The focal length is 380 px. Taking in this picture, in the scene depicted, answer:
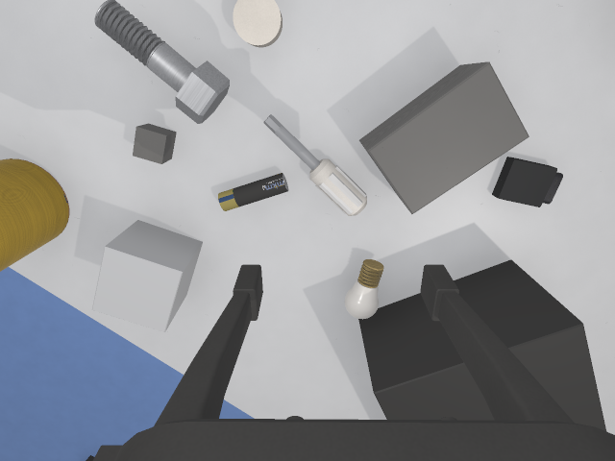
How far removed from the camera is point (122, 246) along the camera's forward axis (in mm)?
253

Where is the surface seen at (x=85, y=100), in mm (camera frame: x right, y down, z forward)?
(-154, -90, 261)

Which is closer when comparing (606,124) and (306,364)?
(606,124)

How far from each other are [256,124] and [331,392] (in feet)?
0.823

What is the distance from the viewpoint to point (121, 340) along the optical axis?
1.222 metres

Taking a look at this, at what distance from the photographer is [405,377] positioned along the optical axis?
0.242m

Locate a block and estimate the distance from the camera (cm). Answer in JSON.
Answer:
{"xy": [445, 134], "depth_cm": 22.3}

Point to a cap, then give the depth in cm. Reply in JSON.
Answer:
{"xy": [258, 21], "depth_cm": 22.9}

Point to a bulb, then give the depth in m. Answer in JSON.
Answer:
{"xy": [365, 291], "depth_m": 0.289}

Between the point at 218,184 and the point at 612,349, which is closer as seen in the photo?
the point at 218,184

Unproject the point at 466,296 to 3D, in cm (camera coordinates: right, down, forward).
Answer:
(12.1, 5.0, 28.6)

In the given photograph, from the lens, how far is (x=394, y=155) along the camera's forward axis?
0.748 ft

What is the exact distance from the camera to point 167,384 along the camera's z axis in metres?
1.288

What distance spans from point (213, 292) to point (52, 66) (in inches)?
7.75

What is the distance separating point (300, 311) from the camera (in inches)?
12.71

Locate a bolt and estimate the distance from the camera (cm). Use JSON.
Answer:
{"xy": [165, 62], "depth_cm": 22.9}

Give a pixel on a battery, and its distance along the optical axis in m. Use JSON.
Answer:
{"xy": [253, 192], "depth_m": 0.270}

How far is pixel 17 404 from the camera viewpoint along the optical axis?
4.350 ft

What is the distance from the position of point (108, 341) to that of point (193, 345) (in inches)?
42.20

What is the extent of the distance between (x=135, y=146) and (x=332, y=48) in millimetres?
145

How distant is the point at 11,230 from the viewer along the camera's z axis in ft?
0.753

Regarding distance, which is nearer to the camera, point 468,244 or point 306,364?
point 468,244

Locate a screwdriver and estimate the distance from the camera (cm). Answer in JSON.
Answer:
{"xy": [324, 174], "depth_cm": 25.9}
